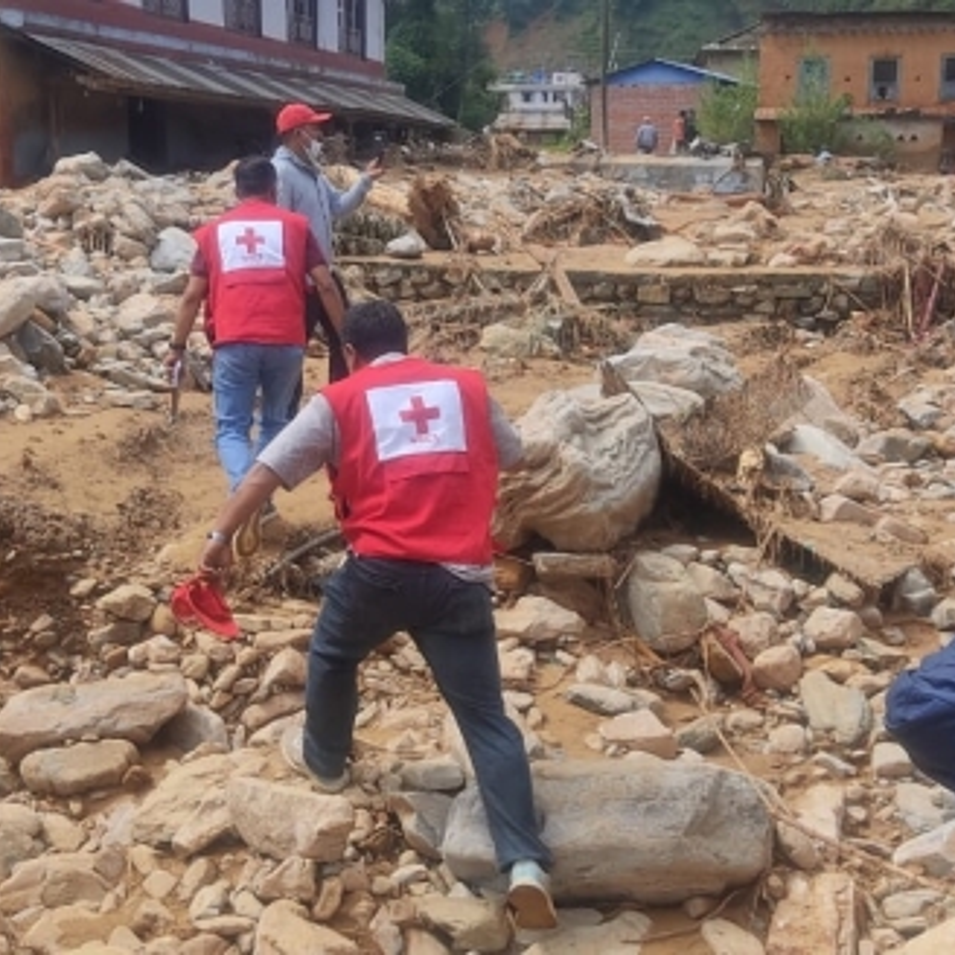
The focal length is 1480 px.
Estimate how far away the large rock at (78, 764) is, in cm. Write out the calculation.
Endpoints: (18, 775), (139, 755)
Real size ~ 35.9 cm
Apparent size = sqrt((139 - 18)**2 + (775 - 755)**2) = 123 px
Distance from the camera = focal length * real size / apparent size = 1480 * 35.9 / 123 = 432.0 cm
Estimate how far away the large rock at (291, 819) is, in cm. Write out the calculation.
Endpoints: (227, 803), (354, 829)
Real size ~ 33.1 cm
Apparent size = sqrt((354 - 227)**2 + (829 - 803)**2) = 130 px
Distance from the camera = focal length * real size / apparent size = 1480 * 33.1 / 130 = 376.8 cm
